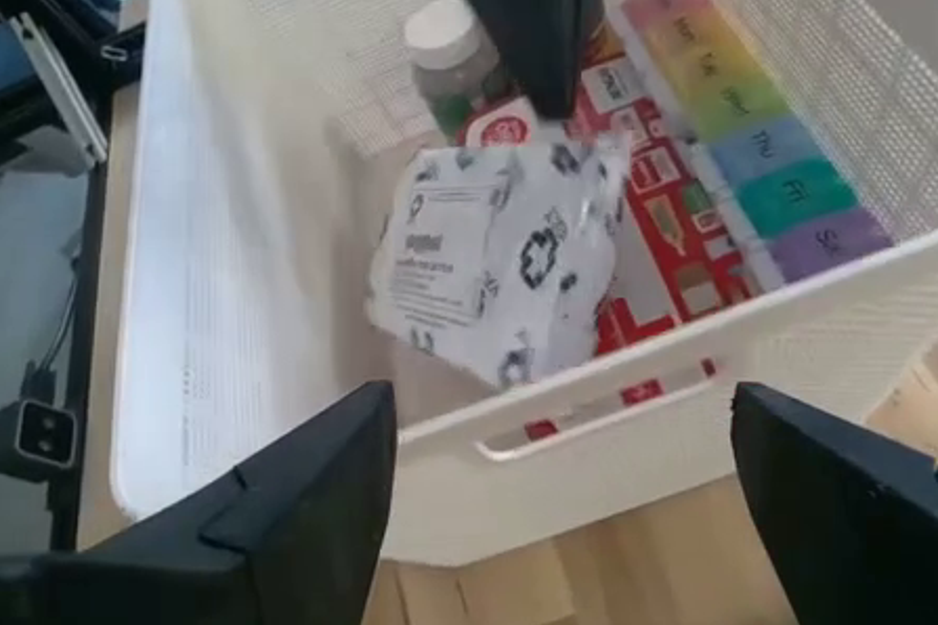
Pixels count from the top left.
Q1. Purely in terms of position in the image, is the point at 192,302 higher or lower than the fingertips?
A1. higher

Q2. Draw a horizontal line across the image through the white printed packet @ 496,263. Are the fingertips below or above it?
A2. below

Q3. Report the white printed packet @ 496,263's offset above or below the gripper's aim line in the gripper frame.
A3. 4.8 cm down

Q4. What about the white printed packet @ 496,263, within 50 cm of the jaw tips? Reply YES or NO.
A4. YES

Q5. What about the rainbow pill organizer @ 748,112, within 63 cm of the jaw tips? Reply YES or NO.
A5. YES

